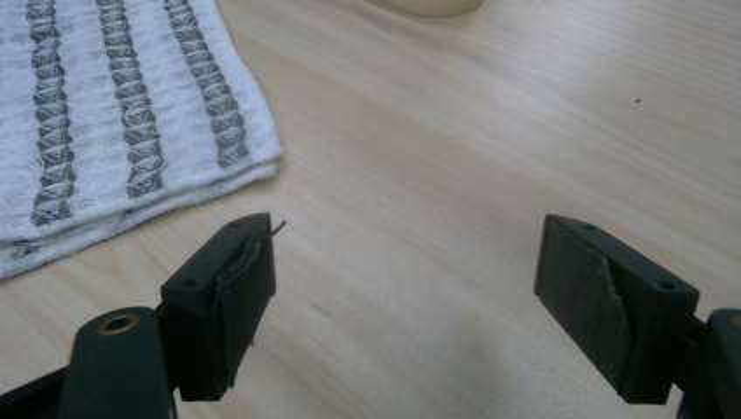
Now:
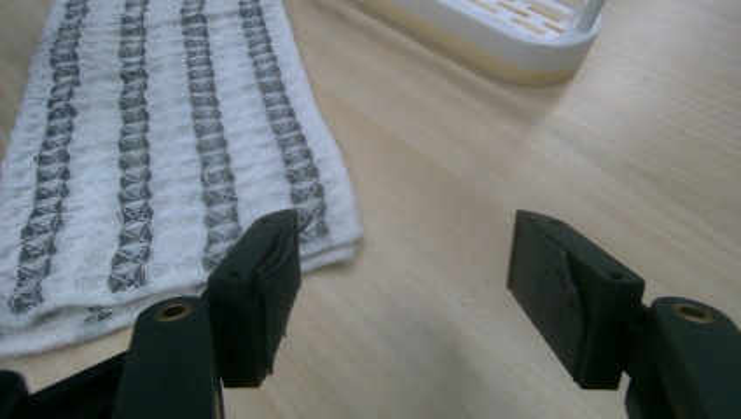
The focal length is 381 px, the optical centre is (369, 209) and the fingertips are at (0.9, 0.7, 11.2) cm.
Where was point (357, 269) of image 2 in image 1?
[280, 185]
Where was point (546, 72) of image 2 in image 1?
[454, 2]
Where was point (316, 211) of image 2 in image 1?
[236, 138]
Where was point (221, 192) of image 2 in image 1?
[143, 132]
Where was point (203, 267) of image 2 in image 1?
[128, 196]
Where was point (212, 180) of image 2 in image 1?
[133, 122]
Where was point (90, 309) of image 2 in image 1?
[15, 244]
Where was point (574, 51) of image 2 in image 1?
out of view
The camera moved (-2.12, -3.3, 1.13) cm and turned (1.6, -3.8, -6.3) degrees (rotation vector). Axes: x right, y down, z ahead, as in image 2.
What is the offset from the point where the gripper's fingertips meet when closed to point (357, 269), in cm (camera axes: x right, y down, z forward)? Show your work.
In image 1: (280, 185)
Lens distortion: small
Without the rotation = (280, 185) rotated by (-1.6, 3.8, 6.3) degrees = (309, 188)
Shift in y = 188 - 269 = -81 px
Pixels from centre = 188 - 209 = -21 px
Depth = (focal length * move down - pixels from centre * move ahead) / shift = (381 * (-3.3) - (-21) * 1.13) / (-81) = (-1257.3 - (-23.73)) / (-81) = -1233.57 / (-81) = 15.2 cm
Right of the camera = (x - centre x) * depth / focal length = (357 - 369) * 15.2 / 381 = -0.5 cm
Down from the camera = (y - centre y) * depth / focal length = (269 - 209) * 15.2 / 381 = 2.4 cm
From the fingertips = (right, down, depth) - fingertips = (-0.5, 2.4, 15.2) - (0.9, 0.7, 11.2) = (-1.4, 1.7, 4.0) cm
Between the fingers? no
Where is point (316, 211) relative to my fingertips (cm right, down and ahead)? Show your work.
In image 1: (236, 138)
Lens distortion: small
Without the rotation = (236, 138) rotated by (-1.6, 3.8, 6.3) degrees = (272, 138)
Shift in y = 138 - 211 = -73 px
Pixels from centre = 138 - 209 = -71 px
Depth = (focal length * move down - pixels from centre * move ahead) / shift = (381 * (-3.3) - (-71) * 1.13) / (-73) = (-1257.3 - (-80.23)) / (-73) = -1177.07 / (-73) = 16.1 cm
Right of the camera = (x - centre x) * depth / focal length = (316 - 369) * 16.1 / 381 = -2.2 cm
Down from the camera = (y - centre y) * depth / focal length = (211 - 209) * 16.1 / 381 = 0.1 cm
From the fingertips = (right, down, depth) - fingertips = (-2.2, 0.1, 16.1) - (0.9, 0.7, 11.2) = (-3.1, -0.6, 4.9) cm
Between the fingers? no
